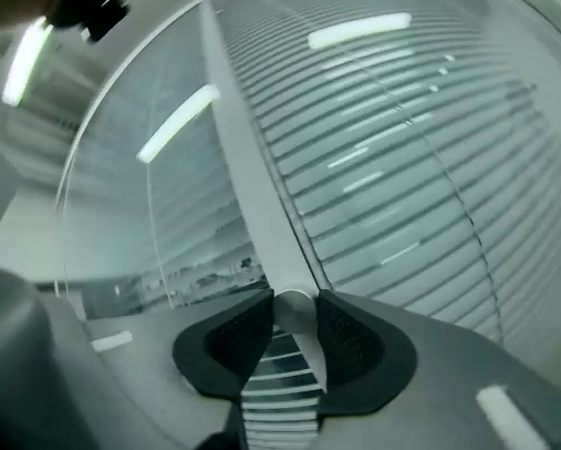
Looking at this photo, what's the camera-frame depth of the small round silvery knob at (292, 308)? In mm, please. 100 millimetres
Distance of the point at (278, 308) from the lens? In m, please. 0.10 metres
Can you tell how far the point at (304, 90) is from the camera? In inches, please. 6 inches
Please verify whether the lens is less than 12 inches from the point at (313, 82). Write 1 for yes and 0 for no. 1
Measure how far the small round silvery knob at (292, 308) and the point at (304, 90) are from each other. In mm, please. 208 millimetres
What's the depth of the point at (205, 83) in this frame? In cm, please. 22 centimetres
